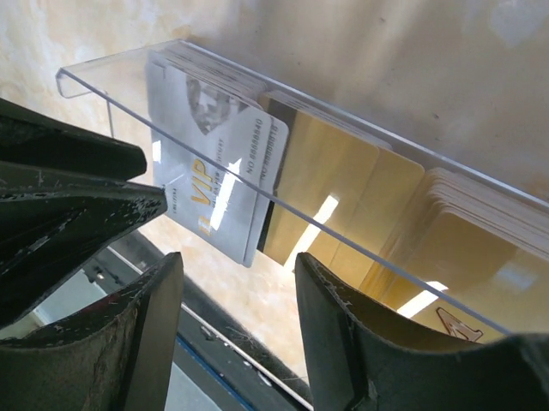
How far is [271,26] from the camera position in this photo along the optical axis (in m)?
0.14

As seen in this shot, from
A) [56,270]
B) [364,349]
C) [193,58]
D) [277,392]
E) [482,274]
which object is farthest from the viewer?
[277,392]

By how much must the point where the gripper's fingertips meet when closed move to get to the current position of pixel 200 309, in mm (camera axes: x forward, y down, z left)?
(160, 66, 49)

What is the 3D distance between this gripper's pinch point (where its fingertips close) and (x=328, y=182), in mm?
48

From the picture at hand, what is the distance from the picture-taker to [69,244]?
0.14m

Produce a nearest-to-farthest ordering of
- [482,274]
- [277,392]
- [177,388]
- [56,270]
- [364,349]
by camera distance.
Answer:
[364,349], [482,274], [56,270], [277,392], [177,388]

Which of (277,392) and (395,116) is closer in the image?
(395,116)

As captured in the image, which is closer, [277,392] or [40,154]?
[40,154]

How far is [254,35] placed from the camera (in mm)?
151

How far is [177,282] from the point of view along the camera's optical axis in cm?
12.9

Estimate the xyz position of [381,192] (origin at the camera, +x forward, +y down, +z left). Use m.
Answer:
(0.145, -0.005, -0.040)

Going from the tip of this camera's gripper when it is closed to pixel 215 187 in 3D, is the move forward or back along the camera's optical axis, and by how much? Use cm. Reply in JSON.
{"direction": "forward", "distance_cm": 2.3}

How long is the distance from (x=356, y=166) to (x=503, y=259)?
0.06 metres

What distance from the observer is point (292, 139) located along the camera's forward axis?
0.501 ft

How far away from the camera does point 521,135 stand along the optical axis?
11.8cm

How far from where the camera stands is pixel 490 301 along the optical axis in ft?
0.39

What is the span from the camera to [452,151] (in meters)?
0.13

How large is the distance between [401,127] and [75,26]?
0.20m

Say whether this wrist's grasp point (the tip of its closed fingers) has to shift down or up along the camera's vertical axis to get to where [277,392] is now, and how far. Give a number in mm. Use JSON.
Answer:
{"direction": "down", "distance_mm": 131}

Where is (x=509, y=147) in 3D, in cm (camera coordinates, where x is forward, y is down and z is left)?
(12.1, -1.8, -7.4)

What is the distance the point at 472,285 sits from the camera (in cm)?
12.0

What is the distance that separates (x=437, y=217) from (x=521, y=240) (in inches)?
0.86

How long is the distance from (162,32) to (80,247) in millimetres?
110

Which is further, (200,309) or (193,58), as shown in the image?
(200,309)

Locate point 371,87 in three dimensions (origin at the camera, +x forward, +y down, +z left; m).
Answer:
(0.136, -0.042, -0.034)

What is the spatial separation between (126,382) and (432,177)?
11.0 cm

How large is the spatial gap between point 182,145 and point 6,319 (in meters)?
0.10
